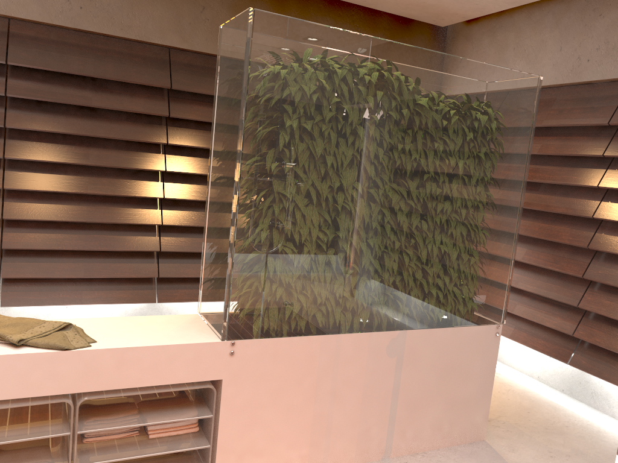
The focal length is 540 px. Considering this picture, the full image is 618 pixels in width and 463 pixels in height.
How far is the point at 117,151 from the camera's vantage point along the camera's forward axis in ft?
11.9

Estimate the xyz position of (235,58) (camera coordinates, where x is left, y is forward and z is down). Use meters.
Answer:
(0.27, 1.96, -0.63)

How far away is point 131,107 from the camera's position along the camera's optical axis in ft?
11.7

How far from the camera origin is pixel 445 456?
8.28 ft

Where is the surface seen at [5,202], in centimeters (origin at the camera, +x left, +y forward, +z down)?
(191, 337, -18)

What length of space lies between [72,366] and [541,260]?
3018 millimetres

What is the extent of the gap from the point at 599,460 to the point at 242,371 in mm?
1874

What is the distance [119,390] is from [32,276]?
194cm

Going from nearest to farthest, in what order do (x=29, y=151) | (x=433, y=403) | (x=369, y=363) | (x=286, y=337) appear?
(x=286, y=337) → (x=369, y=363) → (x=433, y=403) → (x=29, y=151)

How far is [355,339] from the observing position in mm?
2264

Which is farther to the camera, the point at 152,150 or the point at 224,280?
the point at 152,150

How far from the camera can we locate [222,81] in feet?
6.84

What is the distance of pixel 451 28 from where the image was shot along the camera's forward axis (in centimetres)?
462

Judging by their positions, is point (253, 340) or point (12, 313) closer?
point (253, 340)

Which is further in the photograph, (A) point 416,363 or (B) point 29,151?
(B) point 29,151

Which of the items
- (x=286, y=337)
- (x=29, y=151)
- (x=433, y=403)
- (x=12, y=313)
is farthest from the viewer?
(x=12, y=313)

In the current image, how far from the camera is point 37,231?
11.4ft

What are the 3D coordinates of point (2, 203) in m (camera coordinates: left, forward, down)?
(1.94, 3.38, -0.18)

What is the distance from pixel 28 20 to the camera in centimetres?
334

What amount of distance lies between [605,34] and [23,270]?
398 centimetres

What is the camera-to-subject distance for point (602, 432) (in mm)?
2937

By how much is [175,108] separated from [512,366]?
3.11 meters

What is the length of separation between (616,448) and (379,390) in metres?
1.40
